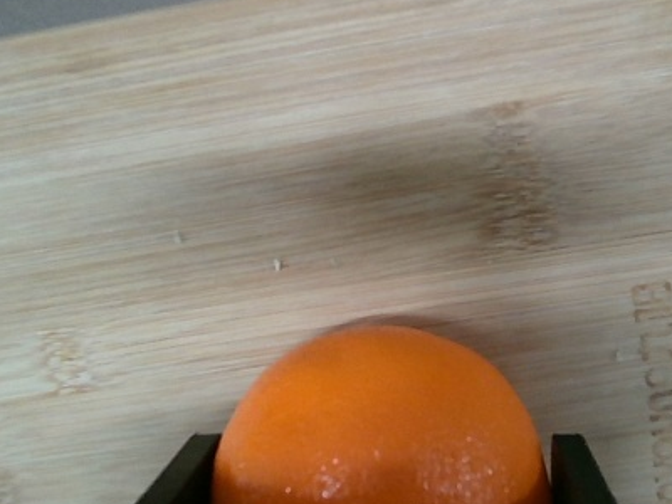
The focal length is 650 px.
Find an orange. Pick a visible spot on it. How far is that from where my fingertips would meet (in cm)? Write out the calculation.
Where the fingertips would meet: at (387, 456), depth: about 16.4 cm
Orange: at (380, 472), depth: about 12.0 cm
Ahead = object depth - fingertip depth = 12.0 - 16.4 = -4.4 cm
Right of the fingertips: about 0.1 cm
Down from the fingertips: about -1.4 cm
Total distance = sqrt(ahead^2 + right^2 + down^2) = sqrt((-4.4)^2 + 0.1^2 + (-1.4)^2) = 4.6 cm
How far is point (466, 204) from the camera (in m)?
0.159
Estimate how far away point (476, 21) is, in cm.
15.0
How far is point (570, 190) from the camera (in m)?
0.158
